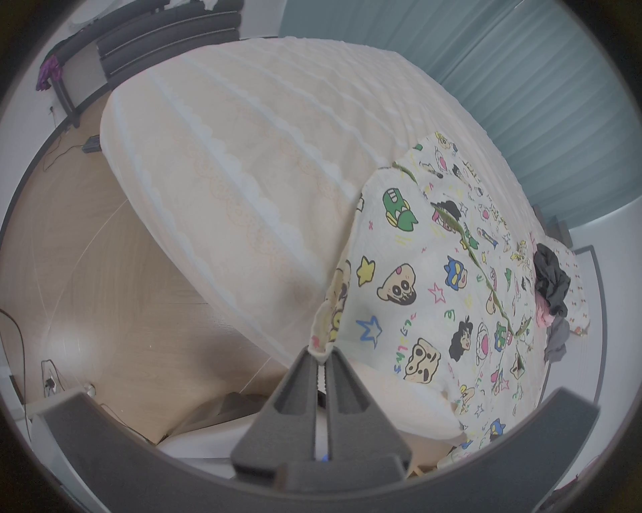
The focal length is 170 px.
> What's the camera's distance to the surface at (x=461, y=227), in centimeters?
19.7cm.
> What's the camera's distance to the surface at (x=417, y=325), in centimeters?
14.4cm.
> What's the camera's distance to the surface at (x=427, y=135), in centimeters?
25.5cm.
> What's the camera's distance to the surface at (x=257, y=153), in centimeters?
14.5cm.
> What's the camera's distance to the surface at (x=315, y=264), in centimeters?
13.8cm.
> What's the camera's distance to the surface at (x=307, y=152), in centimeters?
16.1cm.
